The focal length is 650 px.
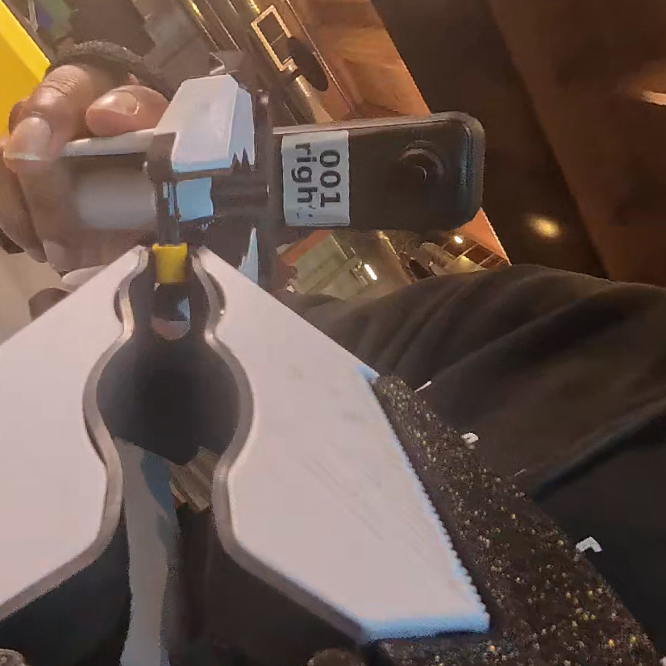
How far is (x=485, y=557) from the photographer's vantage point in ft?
0.25

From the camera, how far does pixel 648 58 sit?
4.20 m

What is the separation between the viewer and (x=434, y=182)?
0.27 meters

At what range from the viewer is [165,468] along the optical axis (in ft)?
1.49

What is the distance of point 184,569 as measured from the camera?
0.37 m

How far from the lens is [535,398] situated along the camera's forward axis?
36.9 cm

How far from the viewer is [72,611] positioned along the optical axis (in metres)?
0.06
